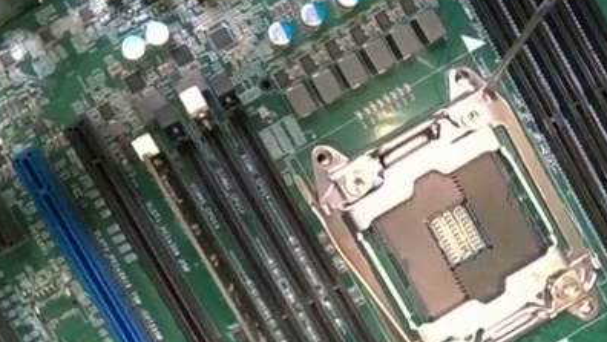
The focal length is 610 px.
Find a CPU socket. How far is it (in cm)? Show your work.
Position in the image: (451, 224)
Edges: (399, 134), (516, 337)
Apparent span = √((516 - 399)² + (337 - 134)²) = 234 px
Physical span ≈ 8.3 cm
Depth = focal length · physical span / apparent span = 610 · 8.3 / 234 = 21.6 cm
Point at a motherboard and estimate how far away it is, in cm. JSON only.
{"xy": [239, 152], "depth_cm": 21.1}
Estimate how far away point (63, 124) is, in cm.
21.1
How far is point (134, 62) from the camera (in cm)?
21.0
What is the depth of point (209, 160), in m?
0.211
